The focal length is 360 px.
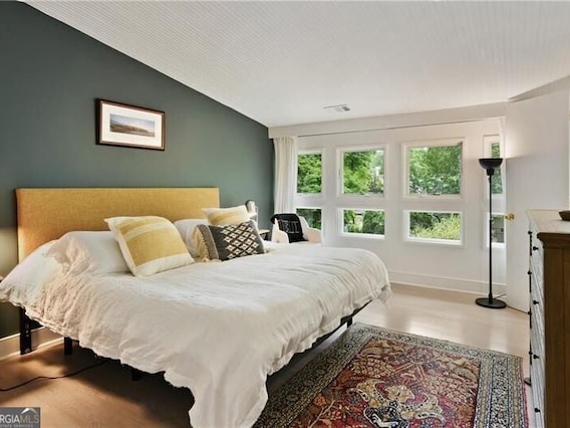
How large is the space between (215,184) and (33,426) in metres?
3.22

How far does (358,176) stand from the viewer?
211 inches

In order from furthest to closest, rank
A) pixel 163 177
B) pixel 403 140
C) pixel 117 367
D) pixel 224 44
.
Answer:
pixel 403 140
pixel 163 177
pixel 224 44
pixel 117 367

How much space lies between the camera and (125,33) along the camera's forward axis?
329 centimetres

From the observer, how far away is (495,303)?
3957mm

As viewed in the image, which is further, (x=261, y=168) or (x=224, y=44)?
(x=261, y=168)

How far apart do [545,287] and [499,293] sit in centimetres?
367

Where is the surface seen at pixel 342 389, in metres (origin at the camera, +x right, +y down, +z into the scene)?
(0.37, 1.13, 2.31)

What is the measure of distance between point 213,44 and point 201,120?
1.40 meters

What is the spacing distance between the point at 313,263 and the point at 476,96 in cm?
278

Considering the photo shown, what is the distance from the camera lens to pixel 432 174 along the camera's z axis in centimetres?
475

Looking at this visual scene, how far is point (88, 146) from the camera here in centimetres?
345

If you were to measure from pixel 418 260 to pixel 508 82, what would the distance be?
2384 millimetres

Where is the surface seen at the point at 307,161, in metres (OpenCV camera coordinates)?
(0.37, -0.85, 5.82)

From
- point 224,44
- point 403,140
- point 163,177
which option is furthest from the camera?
point 403,140

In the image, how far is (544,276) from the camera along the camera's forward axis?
1.12m

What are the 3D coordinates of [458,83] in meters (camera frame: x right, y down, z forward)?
(1.77, -1.33, 3.62)

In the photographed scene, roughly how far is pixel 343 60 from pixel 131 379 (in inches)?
123

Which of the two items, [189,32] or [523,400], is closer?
[523,400]

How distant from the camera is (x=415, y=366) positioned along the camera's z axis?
2.59 m

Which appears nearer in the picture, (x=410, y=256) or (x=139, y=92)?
(x=139, y=92)

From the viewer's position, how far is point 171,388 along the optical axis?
2.39 metres

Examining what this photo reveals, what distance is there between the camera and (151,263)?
108 inches
